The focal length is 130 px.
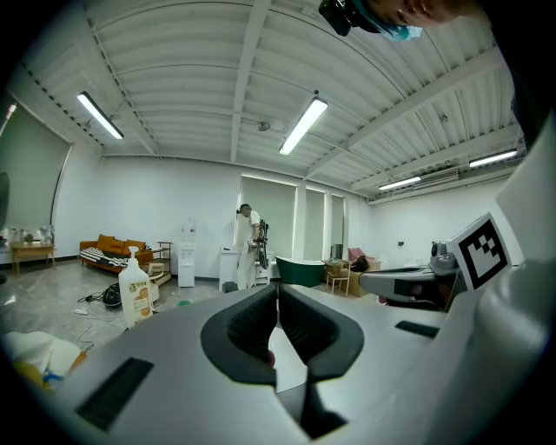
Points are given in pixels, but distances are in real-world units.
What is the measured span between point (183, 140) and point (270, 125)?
203.2cm

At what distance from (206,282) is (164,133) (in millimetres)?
3285

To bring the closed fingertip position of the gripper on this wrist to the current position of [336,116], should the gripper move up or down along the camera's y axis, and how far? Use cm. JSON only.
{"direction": "up", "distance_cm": 166.4}

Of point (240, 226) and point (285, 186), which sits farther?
point (285, 186)

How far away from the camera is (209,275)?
2.67 meters

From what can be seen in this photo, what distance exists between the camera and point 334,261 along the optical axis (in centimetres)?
316.7

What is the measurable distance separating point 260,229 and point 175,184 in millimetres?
2324

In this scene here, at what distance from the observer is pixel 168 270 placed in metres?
2.28

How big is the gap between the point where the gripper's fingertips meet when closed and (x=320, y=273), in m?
3.28

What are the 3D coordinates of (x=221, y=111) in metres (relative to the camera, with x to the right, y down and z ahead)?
(-0.810, -1.621, 1.572)

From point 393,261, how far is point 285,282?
4.03 meters

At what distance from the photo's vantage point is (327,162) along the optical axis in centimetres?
268.6

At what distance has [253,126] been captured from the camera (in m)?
2.02

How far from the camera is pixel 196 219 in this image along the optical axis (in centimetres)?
244.8

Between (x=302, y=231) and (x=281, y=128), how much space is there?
263.2 centimetres

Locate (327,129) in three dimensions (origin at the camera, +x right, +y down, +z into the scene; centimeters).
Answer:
(92.0, -157.7, 194.4)

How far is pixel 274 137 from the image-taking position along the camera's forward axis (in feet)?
7.59

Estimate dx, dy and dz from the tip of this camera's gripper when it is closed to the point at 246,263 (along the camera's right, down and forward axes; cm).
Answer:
(-48.7, 68.5, 199.2)

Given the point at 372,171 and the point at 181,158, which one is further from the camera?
the point at 372,171

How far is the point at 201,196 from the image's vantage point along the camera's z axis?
278.8cm

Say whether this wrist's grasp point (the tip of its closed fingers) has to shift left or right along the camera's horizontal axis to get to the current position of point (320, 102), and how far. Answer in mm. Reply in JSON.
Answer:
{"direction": "right", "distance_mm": 496}

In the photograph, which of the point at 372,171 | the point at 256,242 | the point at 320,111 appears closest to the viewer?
the point at 320,111

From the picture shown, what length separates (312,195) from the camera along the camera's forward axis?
12.853ft

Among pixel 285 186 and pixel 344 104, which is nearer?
pixel 344 104

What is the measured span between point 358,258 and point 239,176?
11.610ft

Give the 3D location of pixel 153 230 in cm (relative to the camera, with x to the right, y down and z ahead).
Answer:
(-270.1, 25.2, 230.7)

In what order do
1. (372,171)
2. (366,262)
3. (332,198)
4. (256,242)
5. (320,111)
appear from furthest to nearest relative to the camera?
(332,198)
(372,171)
(366,262)
(256,242)
(320,111)
